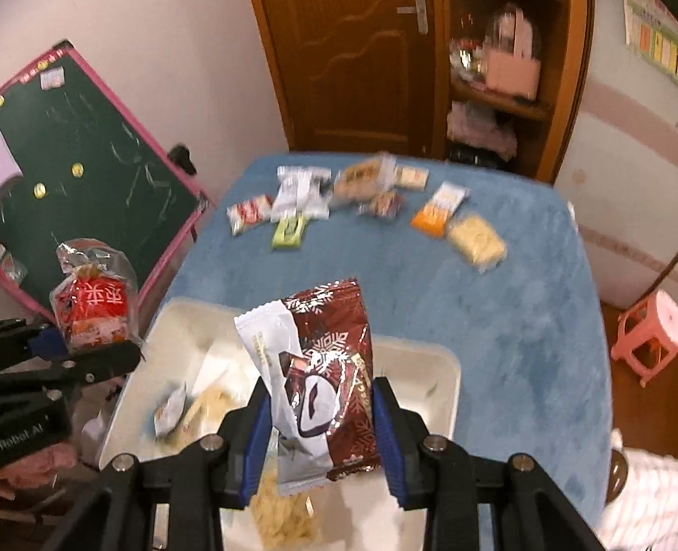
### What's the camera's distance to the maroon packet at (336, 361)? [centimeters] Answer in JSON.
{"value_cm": 10.9}

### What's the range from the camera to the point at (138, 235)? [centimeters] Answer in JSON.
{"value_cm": 61.6}

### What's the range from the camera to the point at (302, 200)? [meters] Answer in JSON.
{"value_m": 0.467}

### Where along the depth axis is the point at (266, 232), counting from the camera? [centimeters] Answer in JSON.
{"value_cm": 47.9}

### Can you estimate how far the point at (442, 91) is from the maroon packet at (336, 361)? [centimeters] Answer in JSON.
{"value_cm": 152.2}

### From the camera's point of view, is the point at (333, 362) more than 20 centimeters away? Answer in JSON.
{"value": false}

